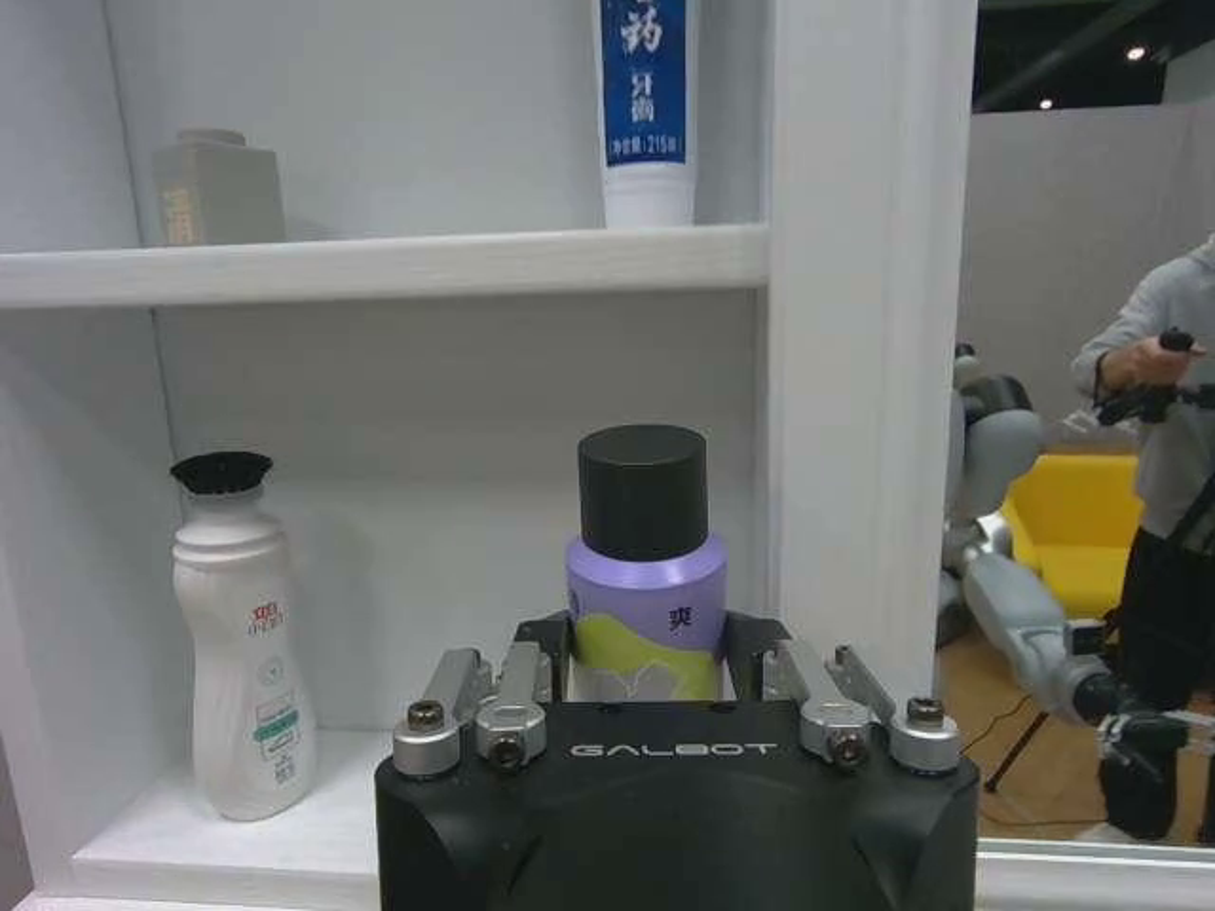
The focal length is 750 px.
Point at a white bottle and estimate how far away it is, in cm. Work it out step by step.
Location: (255, 725)
Edge pixels: (222, 451), (262, 817)
Span in pixels = √((262 − 222)² + (817 − 451)²) = 368 px
True span ≈ 14.9 cm
Distance = focal length × true span / span in pixels = 750 × 14.9 / 368 = 30.4 cm
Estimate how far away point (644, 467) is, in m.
0.17
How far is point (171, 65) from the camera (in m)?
0.30
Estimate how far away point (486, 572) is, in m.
0.34
